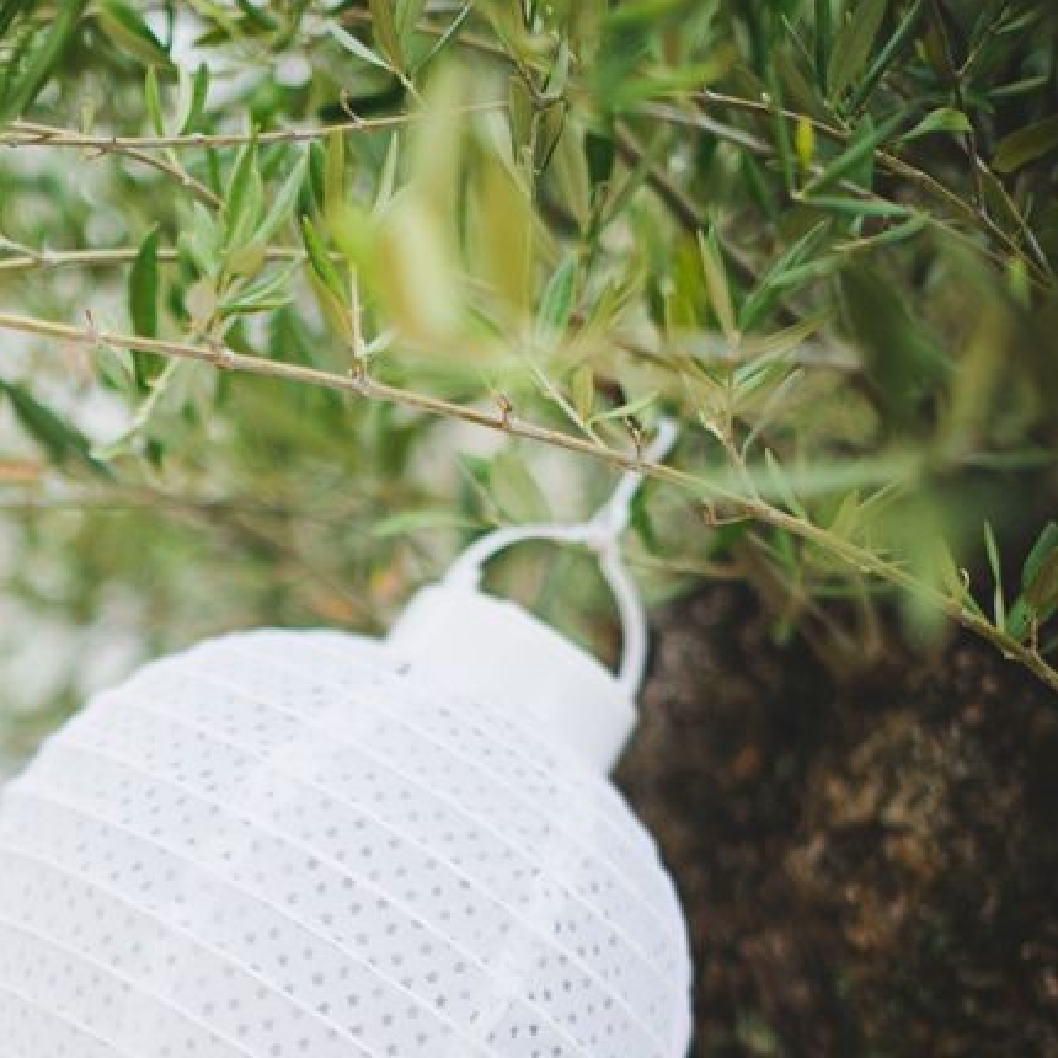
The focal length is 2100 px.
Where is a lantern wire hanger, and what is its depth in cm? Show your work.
Location: (596, 544)
Edges: (446, 586), (675, 441)
Apparent span = √((675 − 446)² + (586 − 441)²) = 271 px
Actual span ≈ 8.6 cm
Depth = focal length × actual span ÷ apparent span = 2100 × 8.6 ÷ 271 = 66.6 cm
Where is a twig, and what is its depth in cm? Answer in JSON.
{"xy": [485, 417], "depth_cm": 51.9}
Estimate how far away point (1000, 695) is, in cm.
72.2
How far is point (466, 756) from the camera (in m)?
0.597
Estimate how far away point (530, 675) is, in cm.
65.2
